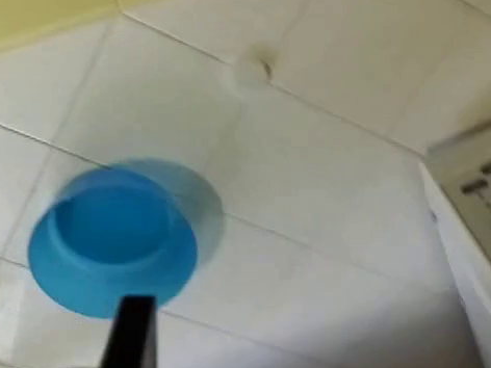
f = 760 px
Is the blue cup small enough across to fit a 0.2 meters opening?
1) No
2) Yes
Answer:
2) Yes
If I'm looking through this camera, how far away is the blue cup?
1) 0.867 meters
2) 0.590 meters
Answer:
2) 0.590 meters
